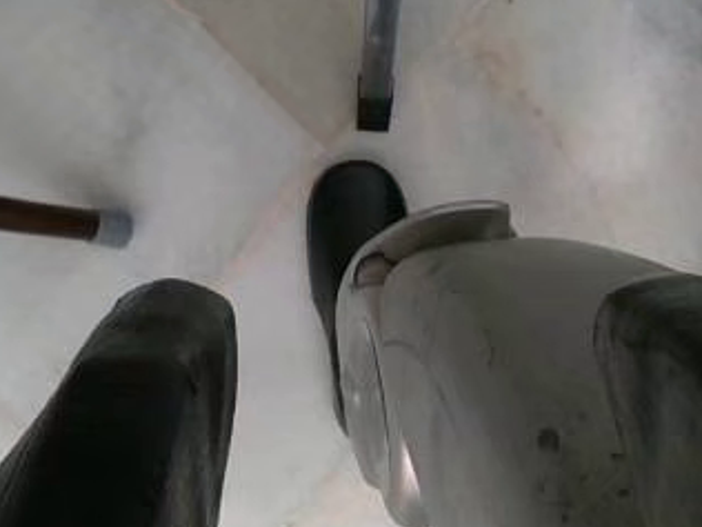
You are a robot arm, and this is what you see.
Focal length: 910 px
> Compared with the spot at <105, 468>, is the spot at <49, 299> farther from the camera?
Yes
> please estimate depth for the spot at <169, 461>
0.065 m
> Guess how far the spot at <174, 121> is from the lens.
0.610 m
> Of the two, the spot at <574, 468> and the spot at <496, 156>, which is closest to the camera?
The spot at <574, 468>
> Tell me how far into the scene the spot at <629, 416> sits, measured from the camera.
0.095 m
> Can you measure the spot at <174, 121> to the spot at <105, 468>?
0.567 m
